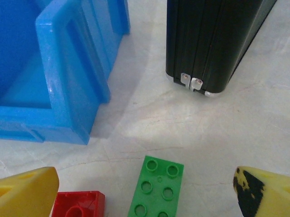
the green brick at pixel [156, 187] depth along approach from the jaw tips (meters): 0.02
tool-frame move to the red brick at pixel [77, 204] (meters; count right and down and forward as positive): (-0.05, 0.05, 0.02)
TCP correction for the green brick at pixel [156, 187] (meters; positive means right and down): (0.01, 0.04)
